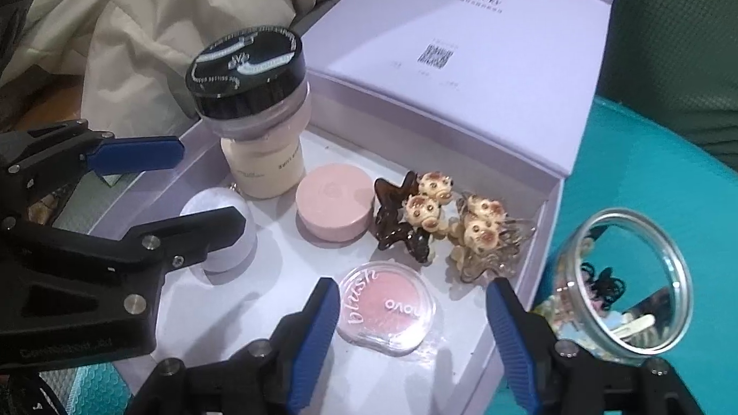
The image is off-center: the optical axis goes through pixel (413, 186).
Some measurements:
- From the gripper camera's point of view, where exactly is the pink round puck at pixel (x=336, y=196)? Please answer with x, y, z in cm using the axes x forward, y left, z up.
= (19.5, 4.5, 0.2)
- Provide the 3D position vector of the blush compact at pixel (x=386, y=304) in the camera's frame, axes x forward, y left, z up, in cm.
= (17.2, 1.3, -5.7)
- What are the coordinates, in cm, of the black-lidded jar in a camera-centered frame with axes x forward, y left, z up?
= (13.1, 7.5, 5.2)
